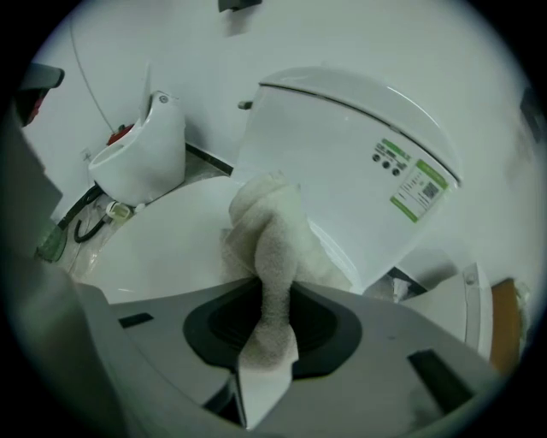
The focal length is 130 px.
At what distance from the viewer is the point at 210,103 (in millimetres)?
628

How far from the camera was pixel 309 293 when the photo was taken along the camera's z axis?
0.074 m

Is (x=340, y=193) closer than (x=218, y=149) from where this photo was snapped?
Yes

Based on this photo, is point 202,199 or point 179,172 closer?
point 202,199

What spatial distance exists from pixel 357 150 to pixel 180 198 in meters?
0.282

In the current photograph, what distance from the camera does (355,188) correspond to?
0.585ft

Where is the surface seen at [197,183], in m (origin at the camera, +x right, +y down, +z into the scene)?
(-0.132, -0.055, 0.204)

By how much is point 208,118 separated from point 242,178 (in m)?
0.818

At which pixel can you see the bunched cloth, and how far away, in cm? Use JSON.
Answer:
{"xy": [266, 226], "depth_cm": 10.4}

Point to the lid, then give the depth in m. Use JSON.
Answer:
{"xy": [162, 244], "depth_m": 0.146}

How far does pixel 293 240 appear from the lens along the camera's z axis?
0.101 m

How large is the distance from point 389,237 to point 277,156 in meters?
0.241

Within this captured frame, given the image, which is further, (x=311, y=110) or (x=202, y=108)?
(x=202, y=108)

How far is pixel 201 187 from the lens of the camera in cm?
20.0

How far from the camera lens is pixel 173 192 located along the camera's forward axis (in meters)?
0.188

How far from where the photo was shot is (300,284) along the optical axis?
0.294 ft

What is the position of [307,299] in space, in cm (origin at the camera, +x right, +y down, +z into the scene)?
(2.2, 5.5, 7.2)

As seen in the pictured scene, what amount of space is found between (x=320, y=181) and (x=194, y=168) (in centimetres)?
113.6

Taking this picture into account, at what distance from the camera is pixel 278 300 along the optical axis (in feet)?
0.299
